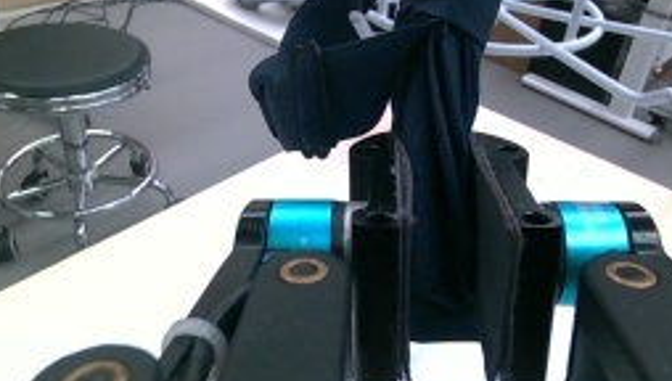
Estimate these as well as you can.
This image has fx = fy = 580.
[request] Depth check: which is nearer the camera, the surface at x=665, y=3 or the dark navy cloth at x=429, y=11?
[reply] dark navy cloth at x=429, y=11
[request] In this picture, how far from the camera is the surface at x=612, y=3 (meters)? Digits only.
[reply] 2.041
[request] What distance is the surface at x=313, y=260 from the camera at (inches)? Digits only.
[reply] 2.8
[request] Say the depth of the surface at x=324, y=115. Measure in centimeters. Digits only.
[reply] 9.9
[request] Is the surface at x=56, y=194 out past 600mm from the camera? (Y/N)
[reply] Y
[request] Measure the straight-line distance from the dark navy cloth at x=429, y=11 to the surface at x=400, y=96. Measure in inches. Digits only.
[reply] 0.6
